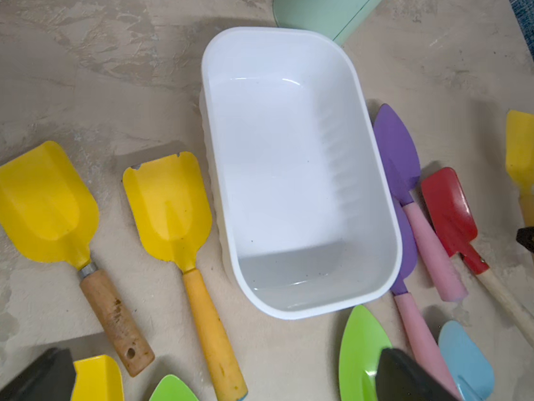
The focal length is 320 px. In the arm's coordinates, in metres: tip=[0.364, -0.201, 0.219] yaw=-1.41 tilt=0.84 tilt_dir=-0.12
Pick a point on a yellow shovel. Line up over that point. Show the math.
Yellow shovel: pixel (166, 191)
Where the gripper would land: (158, 321)
Gap right in the picture ≈ -0.002 m
Gap up in the picture ≈ 0.103 m
Picture right, in the arm's axes = (cos(yaw), sin(yaw)) = (cos(-1.41), sin(-1.41)) = (0.160, -0.987)
Picture up, in the arm's axes = (-sin(yaw), cos(yaw)) = (0.987, 0.160)
Move = gap right * picture right + gap up * picture up = -0.002 * (0.160, -0.987) + 0.103 * (0.987, 0.160) = (0.101, 0.018) m
Goal = tip + move = (0.364, -0.201) + (0.101, 0.018) = (0.465, -0.183) m
Distance to move = sqrt(0.101^2 + 0.018^2) = 0.103 m
Already lined up (within 0.02 m)? 0.103 >= 0.02, so no
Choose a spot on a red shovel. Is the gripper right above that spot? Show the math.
Red shovel: pixel (443, 193)
Where the gripper would land: (158, 321)
Gap right in the picture ≈ 0.328 m
Gap up in the picture ≈ 0.127 m
Picture right, in the arm's axes = (cos(yaw), sin(yaw)) = (cos(-1.41), sin(-1.41)) = (0.160, -0.987)
Picture up, in the arm's axes = (-sin(yaw), cos(yaw)) = (0.987, 0.160)
Move = gap right * picture right + gap up * picture up = 0.328 * (0.160, -0.987) + 0.127 * (0.987, 0.160) = (0.178, -0.303) m
Goal = tip + move = (0.364, -0.201) + (0.178, -0.303) = (0.542, -0.504) m
Distance to move = sqrt(0.178^2 + (-0.303)^2) = 0.351 m
Lined up (within 0.02 m)? 0.351 >= 0.02, so no
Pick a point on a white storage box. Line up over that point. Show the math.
White storage box: pixel (309, 233)
Where the gripper would land: (158, 321)
Gap right in the picture ≈ 0.150 m
Gap up in the picture ≈ 0.077 m
Picture right, in the arm's axes = (cos(yaw), sin(yaw)) = (cos(-1.41), sin(-1.41)) = (0.160, -0.987)
Picture up, in the arm's axes = (-sin(yaw), cos(yaw)) = (0.987, 0.160)
Move = gap right * picture right + gap up * picture up = 0.150 * (0.160, -0.987) + 0.077 * (0.987, 0.160) = (0.100, -0.136) m
Goal = tip + move = (0.364, -0.201) + (0.100, -0.136) = (0.464, -0.337) m
Distance to move = sqrt(0.100^2 + (-0.136)^2) = 0.169 m
Already lined up (within 0.02 m)? 0.169 >= 0.02, so no
